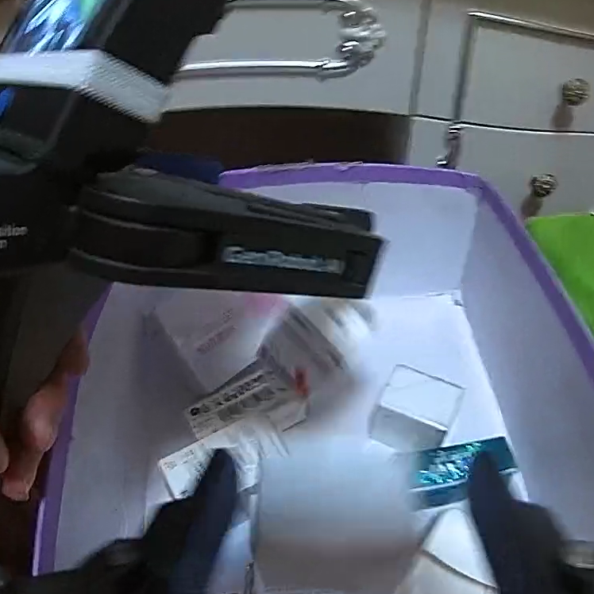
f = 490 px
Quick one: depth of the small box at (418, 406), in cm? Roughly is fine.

27 cm

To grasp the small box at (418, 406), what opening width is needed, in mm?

44 mm

